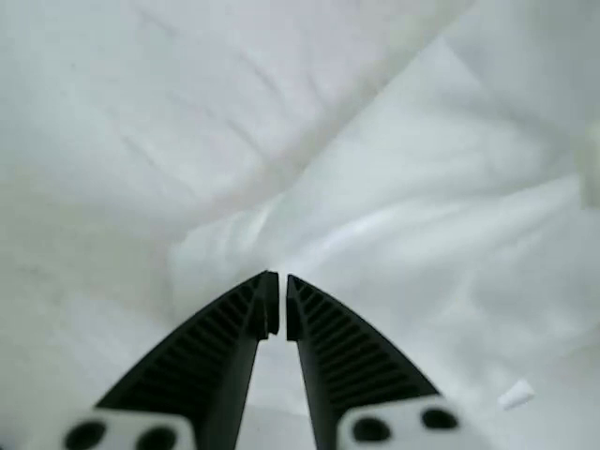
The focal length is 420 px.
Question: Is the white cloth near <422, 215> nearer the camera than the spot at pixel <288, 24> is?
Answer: no

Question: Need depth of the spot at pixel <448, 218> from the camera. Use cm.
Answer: approximately 15.9cm

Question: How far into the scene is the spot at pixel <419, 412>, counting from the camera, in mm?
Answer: approximately 76mm

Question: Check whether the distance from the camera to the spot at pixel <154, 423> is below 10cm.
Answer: yes

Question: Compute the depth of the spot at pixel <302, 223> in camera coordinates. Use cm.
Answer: approximately 15.8cm

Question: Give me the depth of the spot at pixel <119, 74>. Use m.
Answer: approximately 0.144m

